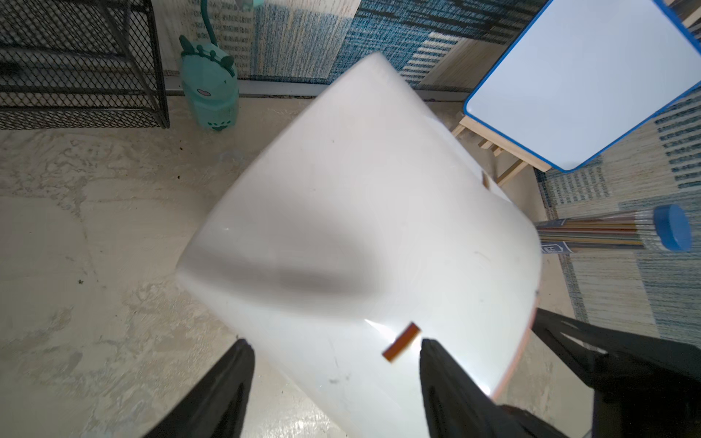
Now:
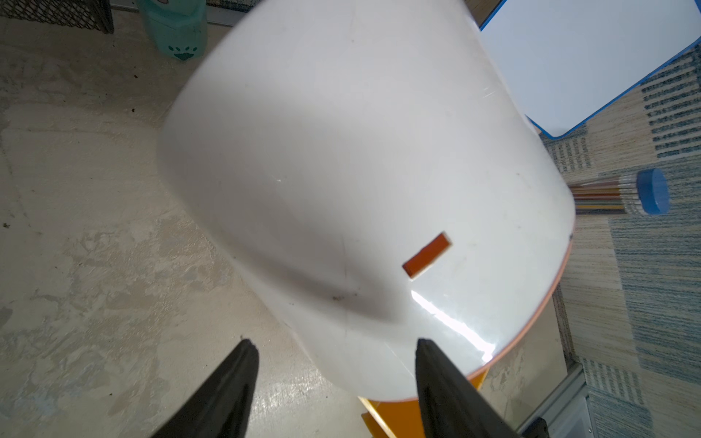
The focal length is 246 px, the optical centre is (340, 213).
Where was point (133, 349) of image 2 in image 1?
[175, 387]
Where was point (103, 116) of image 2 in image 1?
[155, 185]
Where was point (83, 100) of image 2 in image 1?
[140, 172]
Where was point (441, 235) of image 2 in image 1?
moved
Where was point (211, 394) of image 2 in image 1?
on the gripper
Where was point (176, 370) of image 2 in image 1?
hidden
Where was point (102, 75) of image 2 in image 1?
[155, 150]
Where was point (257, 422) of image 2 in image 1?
out of view
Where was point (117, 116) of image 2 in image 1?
[166, 184]
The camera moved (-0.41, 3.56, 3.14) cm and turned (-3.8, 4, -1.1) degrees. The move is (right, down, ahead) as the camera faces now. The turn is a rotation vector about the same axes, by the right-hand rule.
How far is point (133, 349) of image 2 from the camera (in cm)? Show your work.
Same point in image 1: (175, 387)
Lens distortion: small, but non-square pixels can throw off triangulation
Estimated depth: about 23.9 cm
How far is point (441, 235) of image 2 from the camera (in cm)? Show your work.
Same point in image 1: it moved, so can't triangulate
Estimated depth: about 10.4 cm
